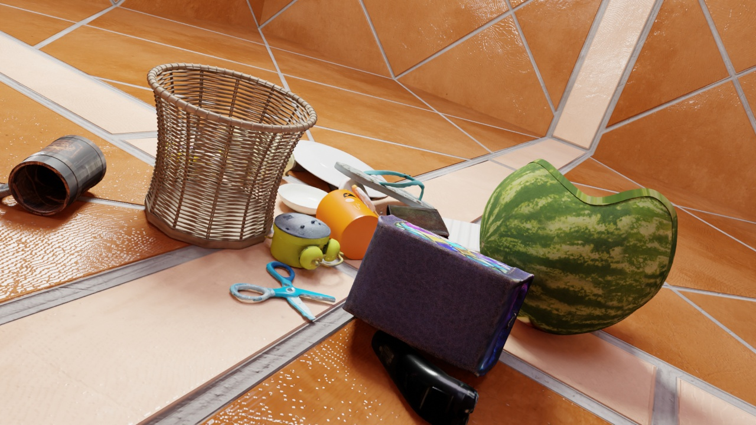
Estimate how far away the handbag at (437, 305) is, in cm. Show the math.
Edge pixels: (360, 264), (512, 328)
Actual span across the view ≈ 20.6 cm
Span in the image = √((512 - 360)² + (328 - 264)²) = 165 px
Focal length ≈ 540 px
Distance from the camera = focal length × actual span / span in the image = 540 × 20.6 / 165 = 67.4 cm
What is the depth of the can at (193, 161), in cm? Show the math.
Edge pixels: (155, 158), (223, 159)
Actual span across the view ≈ 11.4 cm
Span in the image = √((223 - 155)² + (159 - 158)²) = 68 px
Distance from the camera = focal length × actual span / span in the image = 540 × 11.4 / 68 = 90.5 cm
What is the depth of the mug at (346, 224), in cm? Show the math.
Edge pixels: (321, 200), (369, 244)
Actual span across the view ≈ 10.5 cm
Span in the image = √((369 - 321)² + (244 - 200)²) = 65 px
Distance from the camera = focal length × actual span / span in the image = 540 × 10.5 / 65 = 87.2 cm
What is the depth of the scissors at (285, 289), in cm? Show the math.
Edge pixels: (230, 292), (316, 318)
Actual span across the view ≈ 11.6 cm
Span in the image = √((316 - 230)² + (318 - 292)²) = 90 px
Distance from the camera = focal length × actual span / span in the image = 540 × 11.6 / 90 = 69.6 cm
